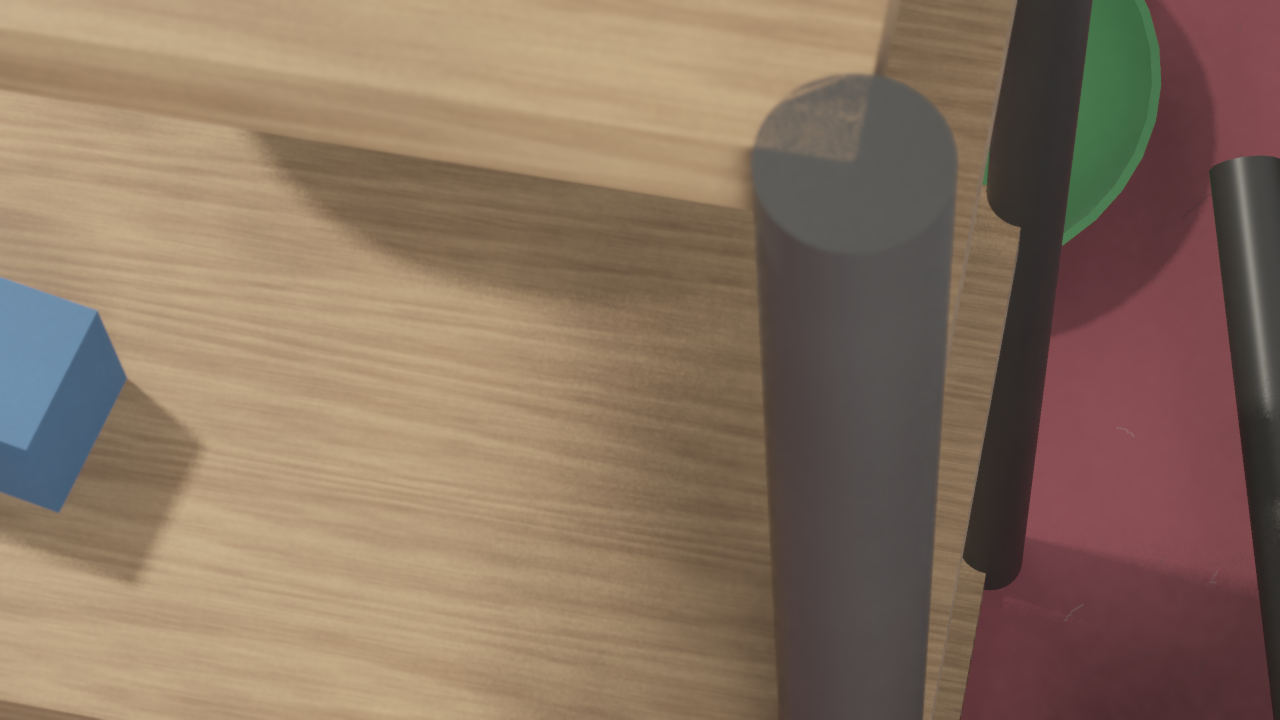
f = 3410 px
Q: Give me the range from the camera to pixel (1260, 571).
[a] 58.3 cm [b] 96.0 cm
A: [b] 96.0 cm
Q: Assess if pixel (630, 652) is at a larger distance from the camera than pixel (1007, 514).
[a] No [b] Yes
A: [a] No
Q: camera to pixel (1005, 618) distance pls
[a] 235.9 cm [b] 49.6 cm [c] 514.5 cm [d] 108.2 cm
A: [d] 108.2 cm
Q: Which one is deeper in the image, pixel (126, 478) or pixel (1073, 128)?
[a] pixel (126, 478) [b] pixel (1073, 128)
A: [b] pixel (1073, 128)
Q: How far from the camera would you say pixel (386, 679) is?
[a] 26.0 cm [b] 57.1 cm [c] 11.9 cm
A: [b] 57.1 cm
Q: Judging from the image, how far is pixel (1073, 128) from pixel (630, 652)?
[a] 140.1 cm [b] 29.7 cm [c] 64.5 cm [d] 13.7 cm
A: [b] 29.7 cm
Q: distance from pixel (386, 679) to pixel (1005, 618)?
[a] 53.5 cm [b] 91.4 cm
A: [a] 53.5 cm
